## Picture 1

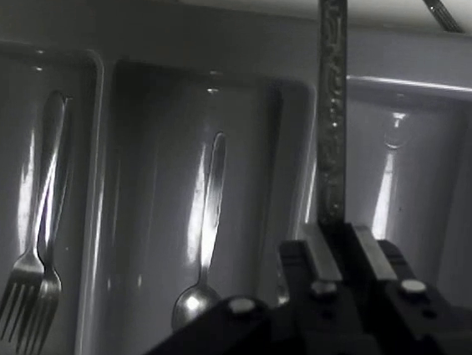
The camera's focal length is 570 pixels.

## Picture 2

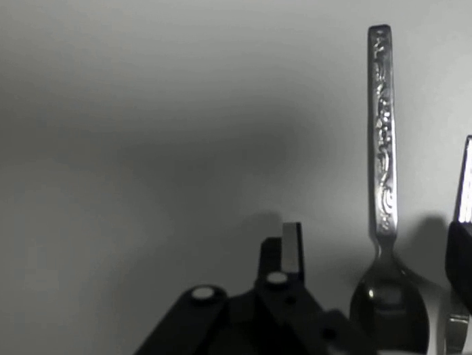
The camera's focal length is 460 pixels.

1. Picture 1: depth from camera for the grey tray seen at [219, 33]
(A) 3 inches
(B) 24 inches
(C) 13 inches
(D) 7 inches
(C) 13 inches
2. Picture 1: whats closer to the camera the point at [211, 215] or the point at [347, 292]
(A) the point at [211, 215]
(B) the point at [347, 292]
(B) the point at [347, 292]
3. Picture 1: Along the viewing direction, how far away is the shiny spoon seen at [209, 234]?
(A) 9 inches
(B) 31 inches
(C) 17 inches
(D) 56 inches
(C) 17 inches
